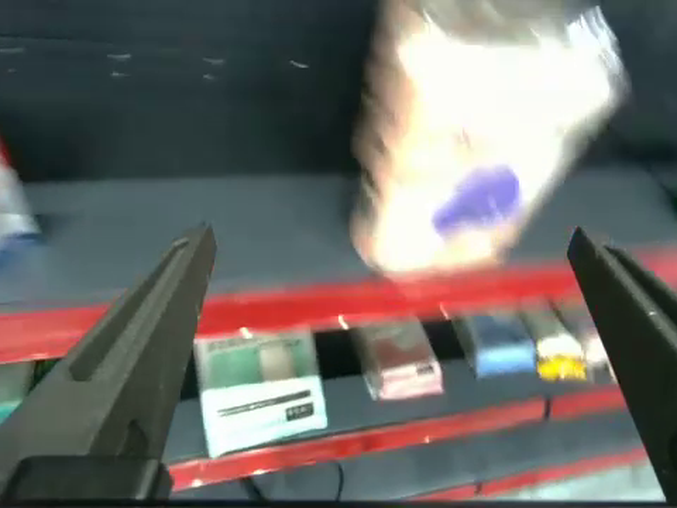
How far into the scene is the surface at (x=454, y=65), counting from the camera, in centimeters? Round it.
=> ~26 cm.
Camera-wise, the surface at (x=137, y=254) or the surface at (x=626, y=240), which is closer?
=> The surface at (x=137, y=254).
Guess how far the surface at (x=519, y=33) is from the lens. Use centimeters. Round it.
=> ~29 cm.
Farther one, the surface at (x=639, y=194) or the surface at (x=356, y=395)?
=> The surface at (x=356, y=395).
